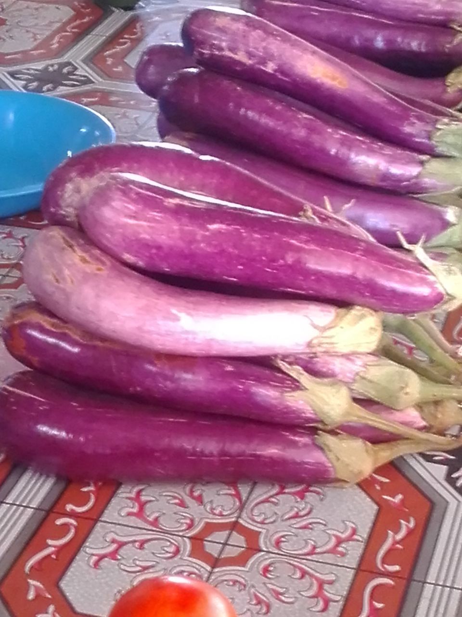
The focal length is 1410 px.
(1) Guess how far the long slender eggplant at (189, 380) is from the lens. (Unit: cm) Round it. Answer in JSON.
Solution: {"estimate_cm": 78}
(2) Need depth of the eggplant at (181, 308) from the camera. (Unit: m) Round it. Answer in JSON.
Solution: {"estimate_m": 0.76}
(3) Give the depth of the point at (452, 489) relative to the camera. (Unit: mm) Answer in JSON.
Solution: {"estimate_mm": 799}
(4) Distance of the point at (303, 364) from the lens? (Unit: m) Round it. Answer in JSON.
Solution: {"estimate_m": 0.78}
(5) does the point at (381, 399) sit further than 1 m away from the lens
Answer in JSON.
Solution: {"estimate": false}
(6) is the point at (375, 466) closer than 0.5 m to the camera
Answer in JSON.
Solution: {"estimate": false}
